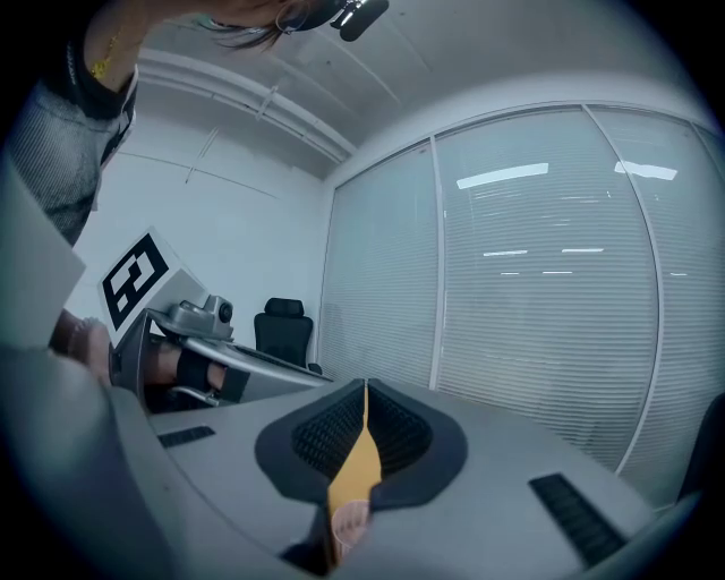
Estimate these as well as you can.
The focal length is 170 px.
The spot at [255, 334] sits 53.0 in from the camera.
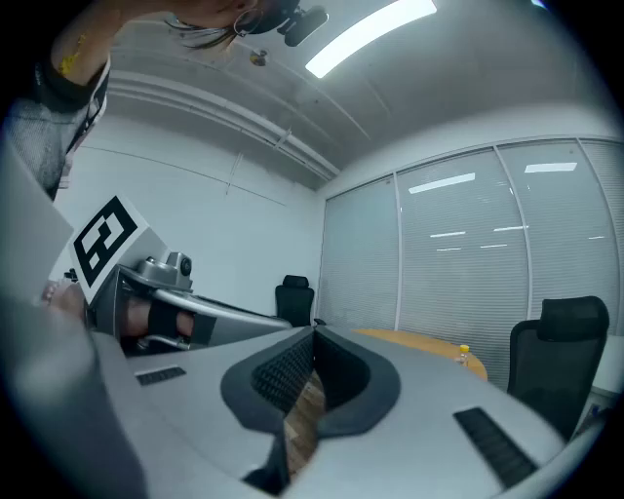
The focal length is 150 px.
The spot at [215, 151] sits 59.5 in from the camera.
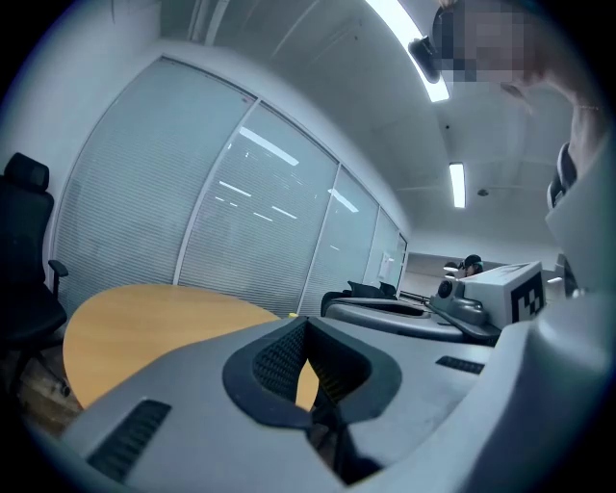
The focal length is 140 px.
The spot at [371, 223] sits 85.7 in from the camera.
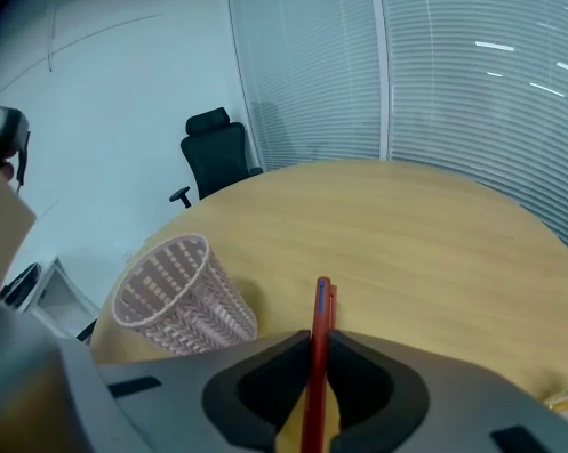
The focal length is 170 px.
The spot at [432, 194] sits 12.3 in from the camera.
